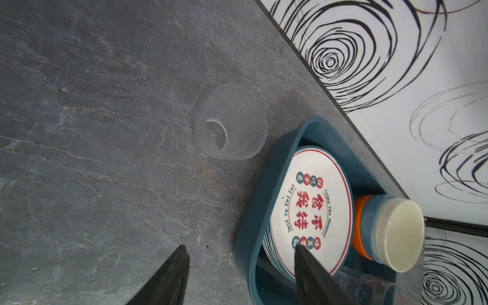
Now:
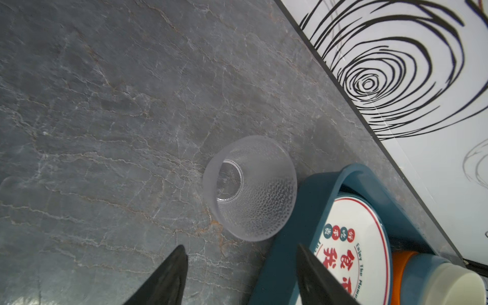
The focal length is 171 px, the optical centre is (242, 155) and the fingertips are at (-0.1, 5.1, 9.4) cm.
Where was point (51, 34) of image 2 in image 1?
[62, 10]
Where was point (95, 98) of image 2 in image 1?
[102, 64]
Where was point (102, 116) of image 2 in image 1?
[109, 78]
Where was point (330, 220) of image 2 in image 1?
[300, 169]
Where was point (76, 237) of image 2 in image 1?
[94, 173]
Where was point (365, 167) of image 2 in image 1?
[322, 119]
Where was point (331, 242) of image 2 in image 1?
[303, 187]
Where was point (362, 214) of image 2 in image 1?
[327, 165]
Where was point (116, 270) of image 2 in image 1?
[128, 201]
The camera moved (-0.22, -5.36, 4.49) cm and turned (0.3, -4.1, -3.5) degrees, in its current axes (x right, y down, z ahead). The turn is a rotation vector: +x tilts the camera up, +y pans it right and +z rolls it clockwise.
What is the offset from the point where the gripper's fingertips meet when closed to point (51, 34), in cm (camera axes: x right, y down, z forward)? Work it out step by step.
In image 1: (62, 10)
Lens distortion: small
With the camera's turn undone = (62, 10) rotated by (-0.3, 4.1, 3.5) degrees = (95, 11)
Disparity in x = 95 - 51 = 44 px
Pixels from centre = 95 - 242 = -147 px
Depth = (focal length * move right - pixels from centre * move ahead) / disparity = (171 * (-0.22) - (-147) * 4.49) / 44 = (-37.62 - (-660.03)) / 44 = 622.41 / 44 = 14.1 cm
Right of the camera ≈ -15.8 cm
Down from the camera ≈ -9.4 cm
From the fingertips = (right, down, depth) - fingertips = (-15.8, -9.4, 14.1) - (-0.1, 5.1, 9.4) = (-15.7, -14.5, 4.7) cm
Would the fingertips close on that exact spot? no
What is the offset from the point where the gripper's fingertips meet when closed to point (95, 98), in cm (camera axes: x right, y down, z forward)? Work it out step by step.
In image 1: (102, 64)
Lens distortion: small, but non-square pixels can throw off triangulation
Depth by eye ≈ 15.2 cm
Right of the camera ≈ -13.1 cm
Down from the camera ≈ -4.7 cm
From the fingertips = (right, down, depth) - fingertips = (-13.1, -4.7, 15.2) - (-0.1, 5.1, 9.4) = (-13.0, -9.8, 5.8) cm
Would the fingertips close on that exact spot? no
